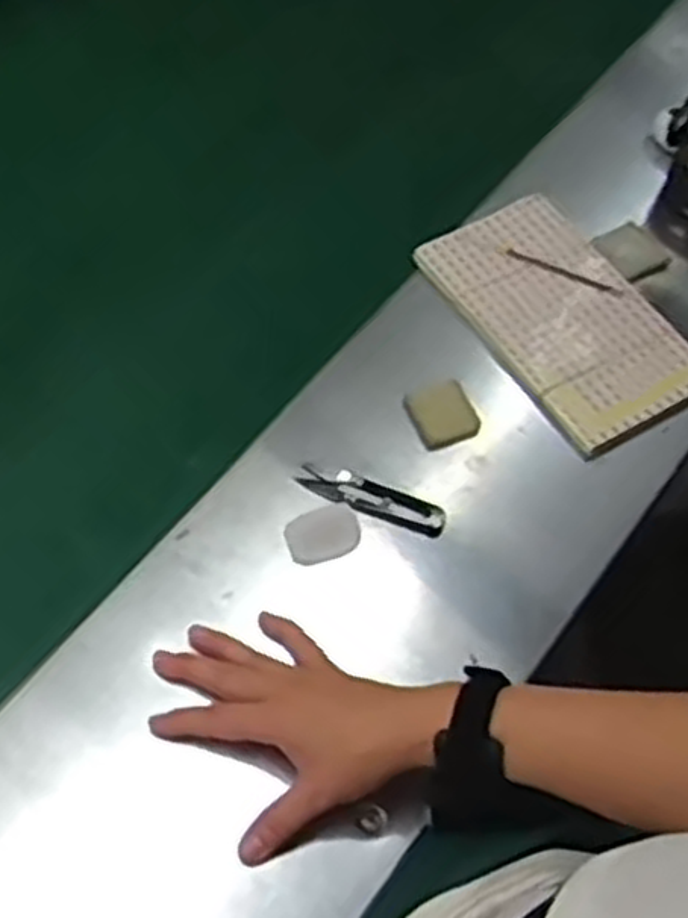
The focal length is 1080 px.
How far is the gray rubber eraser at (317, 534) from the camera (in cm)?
70.8
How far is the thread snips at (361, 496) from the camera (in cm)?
72.0
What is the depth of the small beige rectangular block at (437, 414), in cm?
75.8
